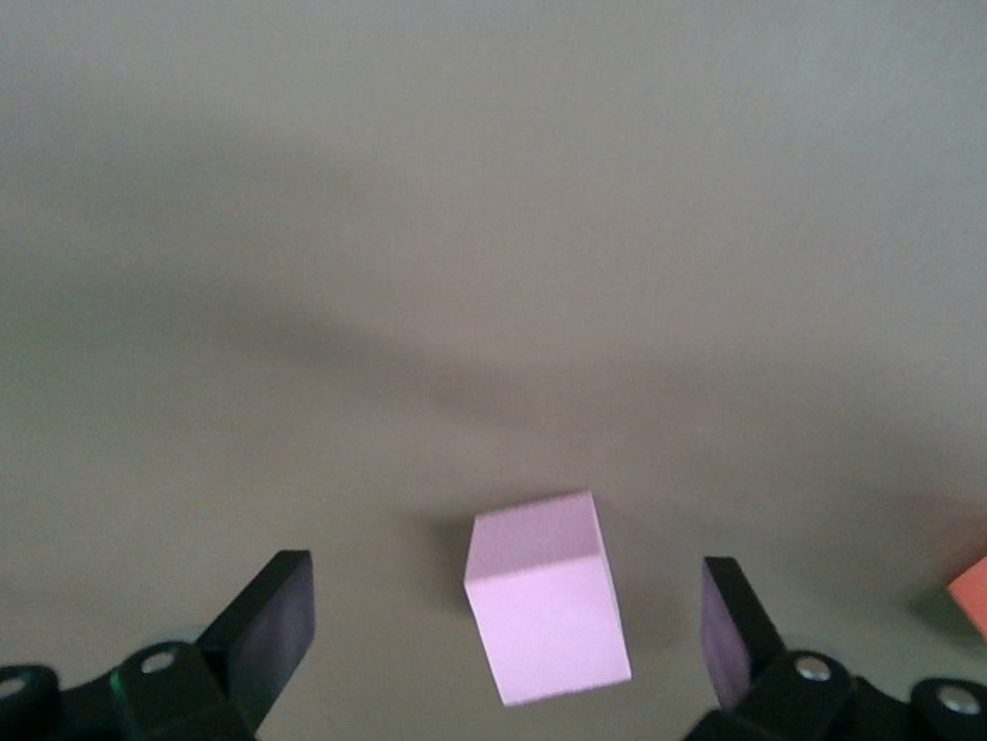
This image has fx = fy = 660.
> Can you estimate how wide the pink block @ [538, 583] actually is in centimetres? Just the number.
5.8
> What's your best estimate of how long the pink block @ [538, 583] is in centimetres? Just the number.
8.4
